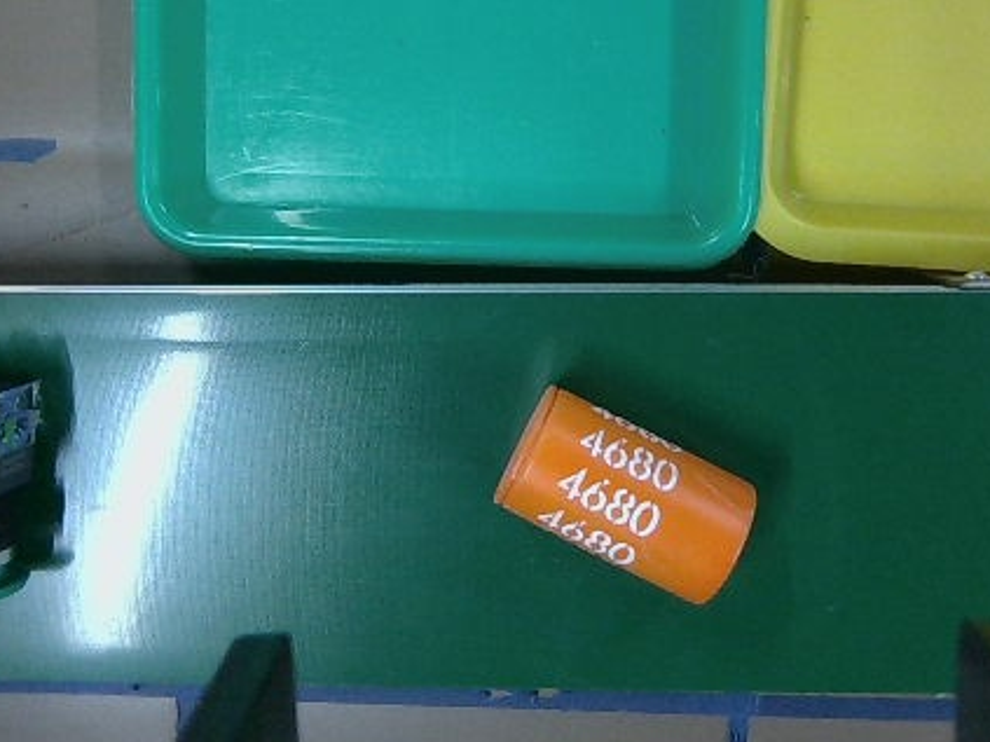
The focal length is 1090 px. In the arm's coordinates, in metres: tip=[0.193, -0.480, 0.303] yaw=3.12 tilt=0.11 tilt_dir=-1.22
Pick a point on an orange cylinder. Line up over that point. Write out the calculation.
Orange cylinder: at (588, 476)
Where the gripper would land: (600, 416)
Error right in the image ≈ -0.005 m
Error up in the image ≈ -0.019 m
Image right, in the arm's axes = (cos(yaw), sin(yaw)) = (cos(3.12), sin(3.12)) = (-1.000, 0.022)
Image up, in the arm's axes = (-sin(yaw), cos(yaw)) = (-0.022, -1.000)
Move = error right * image right + error up * image up = -0.005 * (-1.000, 0.022) + (-0.019) * (-0.022, -1.000) = (0.005, 0.019) m
New position = tip + move = (0.193, -0.480) + (0.005, 0.019) = (0.198, -0.461) m
Length of the move = sqrt(0.005^2 + 0.019^2) = 0.01965 m
Lined up already (within 0.02 m)? 0.01965 < 0.02, so yes
